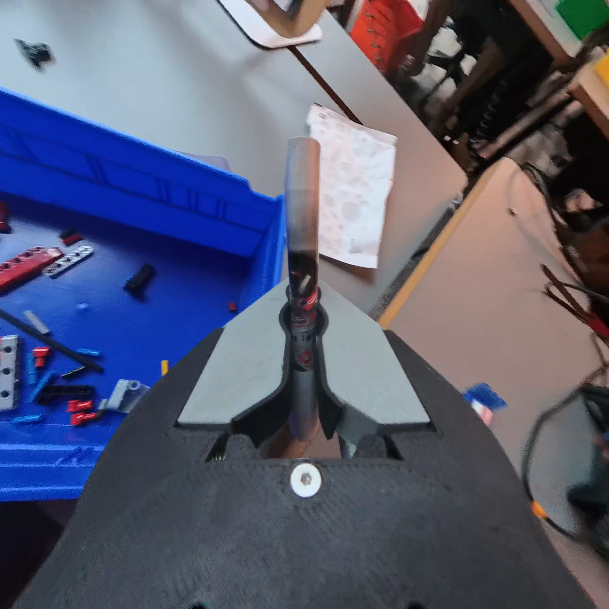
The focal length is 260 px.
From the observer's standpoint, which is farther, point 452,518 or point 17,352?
point 17,352

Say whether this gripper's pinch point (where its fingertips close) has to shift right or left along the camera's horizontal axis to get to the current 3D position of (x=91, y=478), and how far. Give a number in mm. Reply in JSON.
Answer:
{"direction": "left", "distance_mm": 44}

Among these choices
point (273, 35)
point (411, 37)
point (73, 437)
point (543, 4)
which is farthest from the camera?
point (411, 37)

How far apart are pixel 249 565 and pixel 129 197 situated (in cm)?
27.0

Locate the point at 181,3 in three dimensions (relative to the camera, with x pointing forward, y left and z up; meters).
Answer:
(0.363, 0.174, 0.428)

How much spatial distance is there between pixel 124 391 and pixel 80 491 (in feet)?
0.333

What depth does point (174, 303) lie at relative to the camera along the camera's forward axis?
252 millimetres

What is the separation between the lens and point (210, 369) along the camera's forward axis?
0.258ft

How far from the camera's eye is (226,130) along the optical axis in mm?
335

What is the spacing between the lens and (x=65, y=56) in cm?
27.9

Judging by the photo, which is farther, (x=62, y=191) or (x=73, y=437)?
(x=62, y=191)

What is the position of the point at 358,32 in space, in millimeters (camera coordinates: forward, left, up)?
(1468, -309, 1561)

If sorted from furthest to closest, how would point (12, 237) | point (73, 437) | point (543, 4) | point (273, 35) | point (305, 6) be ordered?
1. point (543, 4)
2. point (273, 35)
3. point (305, 6)
4. point (12, 237)
5. point (73, 437)

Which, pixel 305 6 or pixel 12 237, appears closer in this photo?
pixel 12 237

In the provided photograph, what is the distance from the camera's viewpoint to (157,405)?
0.222 feet

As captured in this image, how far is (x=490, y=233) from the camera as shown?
0.381m

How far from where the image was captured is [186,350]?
24.5cm

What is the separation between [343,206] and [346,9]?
1.878m

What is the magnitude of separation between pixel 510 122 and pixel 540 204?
6.145 feet

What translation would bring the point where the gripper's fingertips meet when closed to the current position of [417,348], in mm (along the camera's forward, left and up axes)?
(115, -119, -60)

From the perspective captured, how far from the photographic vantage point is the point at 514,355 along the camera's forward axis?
32.4cm

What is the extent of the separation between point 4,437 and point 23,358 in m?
0.056

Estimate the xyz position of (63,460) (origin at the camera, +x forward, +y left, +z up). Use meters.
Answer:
(0.142, 0.134, -0.087)

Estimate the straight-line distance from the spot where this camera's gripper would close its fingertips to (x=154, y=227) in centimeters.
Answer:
19.4

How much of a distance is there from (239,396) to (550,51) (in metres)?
1.701

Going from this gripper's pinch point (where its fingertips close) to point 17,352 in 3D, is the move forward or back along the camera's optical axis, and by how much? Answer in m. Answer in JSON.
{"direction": "forward", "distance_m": 0.044}

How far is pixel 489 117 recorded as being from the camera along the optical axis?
128.4cm
